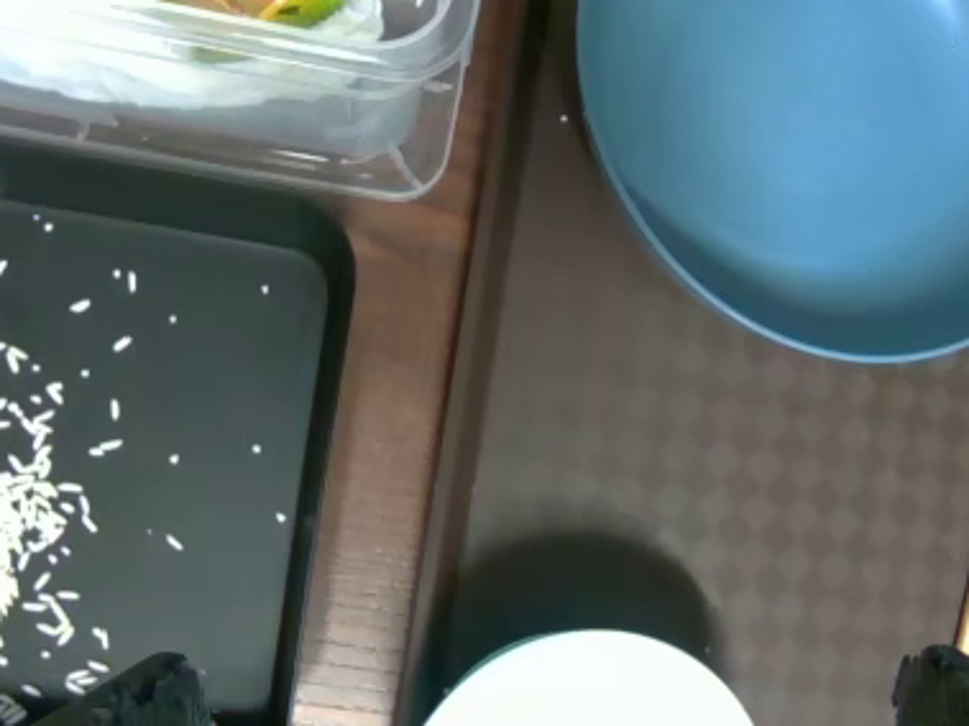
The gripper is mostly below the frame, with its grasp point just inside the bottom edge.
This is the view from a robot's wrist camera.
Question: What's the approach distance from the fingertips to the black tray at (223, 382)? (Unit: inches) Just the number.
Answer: 7.2

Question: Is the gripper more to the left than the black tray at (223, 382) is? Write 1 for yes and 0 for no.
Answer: 0

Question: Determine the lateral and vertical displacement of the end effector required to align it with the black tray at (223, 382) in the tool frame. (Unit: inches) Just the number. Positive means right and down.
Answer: [-4.3, 1.8]

